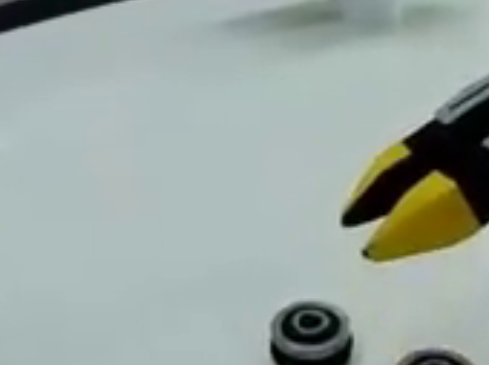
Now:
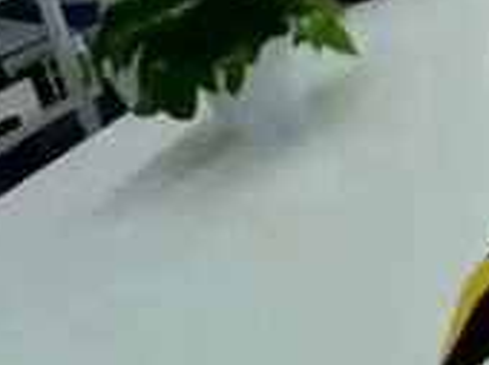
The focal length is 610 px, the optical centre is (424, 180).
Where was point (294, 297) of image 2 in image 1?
[314, 123]
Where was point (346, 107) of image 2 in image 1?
[432, 24]
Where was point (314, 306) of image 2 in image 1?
[324, 131]
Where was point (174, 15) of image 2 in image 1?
out of view
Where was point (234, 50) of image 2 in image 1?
out of view
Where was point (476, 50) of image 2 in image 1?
out of view
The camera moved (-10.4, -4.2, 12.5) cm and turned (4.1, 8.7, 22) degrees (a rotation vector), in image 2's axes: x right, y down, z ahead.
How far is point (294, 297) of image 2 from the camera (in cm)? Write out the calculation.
Same point in image 1: (314, 123)
Lens distortion: small
Corrected for the turn = (314, 123) rotated by (-4.1, -8.7, -22) degrees = (212, 230)
Shift in x = 212 - 294 = -82 px
Pixels from centre = 212 - 424 = -212 px
Depth = (focal length * move right - pixels from centre * move ahead) / shift = (610 * (-10.4) - (-212) * 12.5) / (-82) = (-6344 - (-2650)) / (-82) = -3694 / (-82) = 45.0 cm
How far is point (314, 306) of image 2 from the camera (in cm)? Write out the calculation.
Same point in image 1: (324, 131)
Lens distortion: small
Corrected for the turn = (324, 131) rotated by (-4.1, -8.7, -22) degrees = (225, 233)
Shift in x = 225 - 314 = -89 px
Pixels from centre = 225 - 424 = -199 px
Depth = (focal length * move right - pixels from centre * move ahead) / shift = (610 * (-10.4) - (-199) * 12.5) / (-89) = (-6344 - (-2487.5)) / (-89) = -3856.5 / (-89) = 43.3 cm
